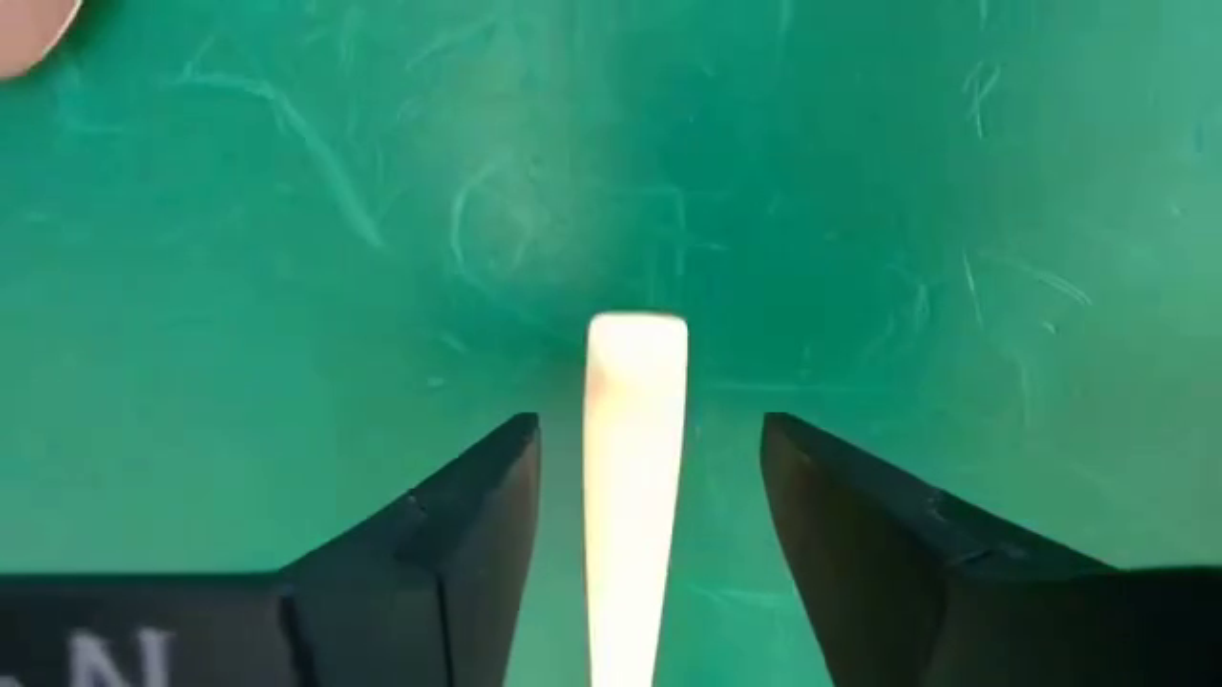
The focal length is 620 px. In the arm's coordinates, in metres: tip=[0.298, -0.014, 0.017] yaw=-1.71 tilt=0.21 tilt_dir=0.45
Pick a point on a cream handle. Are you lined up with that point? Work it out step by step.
Cream handle: pixel (634, 449)
Spot straight below the gripper: (667, 423)
Offset right in the picture ≈ -0.006 m
Offset up in the picture ≈ -0.005 m
Picture right, in the arm's axes = (cos(yaw), sin(yaw)) = (cos(-1.71), sin(-1.71)) = (-0.139, -0.990)
Picture up, in the arm's axes = (-sin(yaw), cos(yaw)) = (0.990, -0.139)
Move = offset right × picture right + offset up × picture up = -0.006 × (-0.139, -0.990) + (-0.005) × (0.990, -0.139) = (-0.004, 0.007) m
Goal = tip + move = (0.298, -0.014) + (-0.004, 0.007) = (0.294, -0.007) m
Length of the move = √((-0.004)² + 0.007²) = 0.008 m
Lined up (within 0.02 m)? 0.008 < 0.02, so yes
